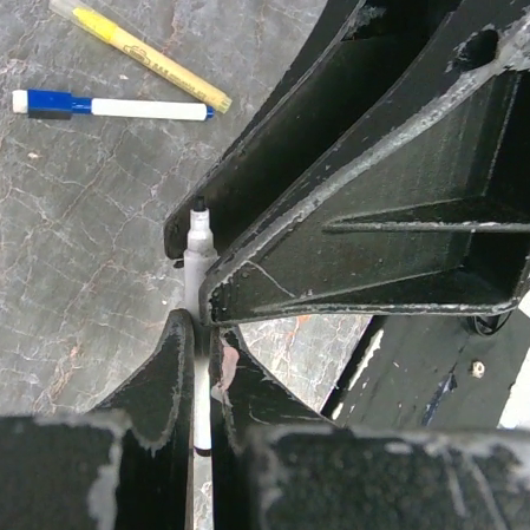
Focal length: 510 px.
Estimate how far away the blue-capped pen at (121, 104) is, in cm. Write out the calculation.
Real size: about 11.1 cm
Edge pixels: (12, 104), (207, 105)
Size in the image = sqrt((207 - 12)^2 + (105 - 104)^2) = 195 px
Depth = focal length * real size / size in the image = 510 * 11.1 / 195 = 29.0 cm
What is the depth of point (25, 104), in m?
0.271
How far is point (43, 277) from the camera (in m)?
0.270
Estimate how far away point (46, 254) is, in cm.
27.3
